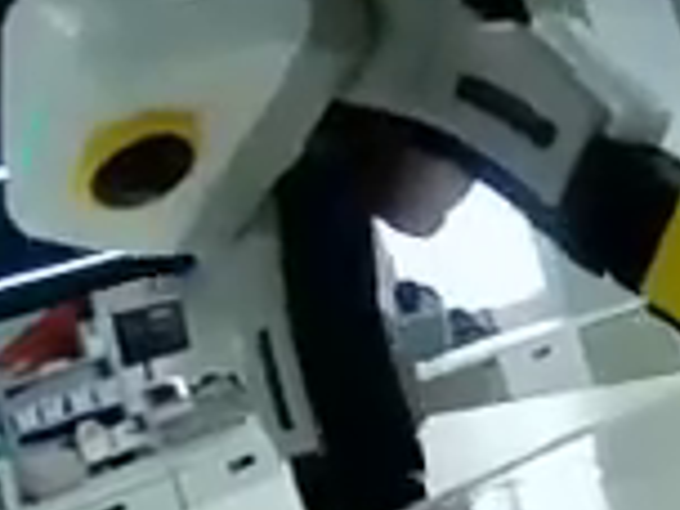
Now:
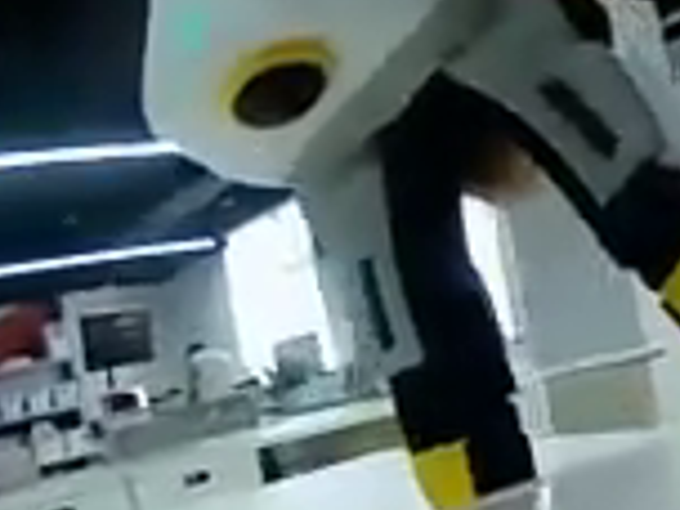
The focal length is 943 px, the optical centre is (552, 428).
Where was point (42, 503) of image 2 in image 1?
[92, 502]
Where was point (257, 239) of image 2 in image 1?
hidden
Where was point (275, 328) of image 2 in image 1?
hidden
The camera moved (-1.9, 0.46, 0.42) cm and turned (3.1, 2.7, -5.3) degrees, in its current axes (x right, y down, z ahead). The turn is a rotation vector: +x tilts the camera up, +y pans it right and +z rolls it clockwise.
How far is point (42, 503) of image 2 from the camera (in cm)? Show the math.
Match in image 1: (92, 502)
Lens distortion: too large to triangulate
Depth ≈ 219.7 cm
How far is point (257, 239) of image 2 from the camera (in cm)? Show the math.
Match in image 1: hidden, so can't triangulate
Depth ≈ 569.2 cm
